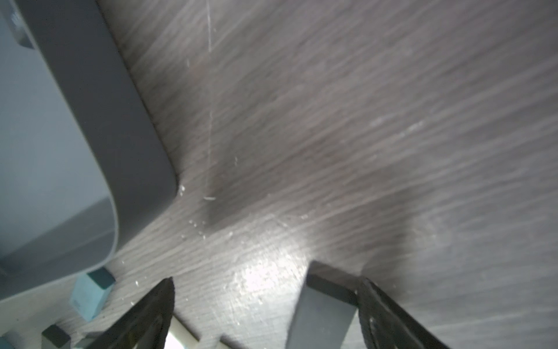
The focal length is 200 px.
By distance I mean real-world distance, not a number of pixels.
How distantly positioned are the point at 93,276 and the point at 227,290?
11.0 cm

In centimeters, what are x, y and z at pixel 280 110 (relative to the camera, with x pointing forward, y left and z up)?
(8.9, -0.5, 2.7)

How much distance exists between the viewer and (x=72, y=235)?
0.498 feet

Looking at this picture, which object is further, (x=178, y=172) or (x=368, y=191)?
(x=178, y=172)

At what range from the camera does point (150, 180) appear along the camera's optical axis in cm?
9.4

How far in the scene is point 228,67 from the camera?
0.09 meters

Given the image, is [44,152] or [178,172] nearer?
[178,172]

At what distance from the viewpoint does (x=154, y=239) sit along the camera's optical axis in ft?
0.43

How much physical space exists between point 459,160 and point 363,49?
0.174 feet

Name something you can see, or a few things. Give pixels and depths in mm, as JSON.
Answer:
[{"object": "dark grey eraser", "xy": [324, 305], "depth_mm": 99}]

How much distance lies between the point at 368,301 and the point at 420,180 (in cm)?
5.1

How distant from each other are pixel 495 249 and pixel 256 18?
5.09 inches

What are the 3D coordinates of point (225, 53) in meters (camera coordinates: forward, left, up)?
(0.090, 0.020, 0.052)

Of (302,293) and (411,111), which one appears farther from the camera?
(302,293)

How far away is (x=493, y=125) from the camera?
6.8 cm

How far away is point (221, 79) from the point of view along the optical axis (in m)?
0.09

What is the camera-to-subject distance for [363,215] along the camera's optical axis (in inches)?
3.46

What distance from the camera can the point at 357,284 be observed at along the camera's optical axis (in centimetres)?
9.6
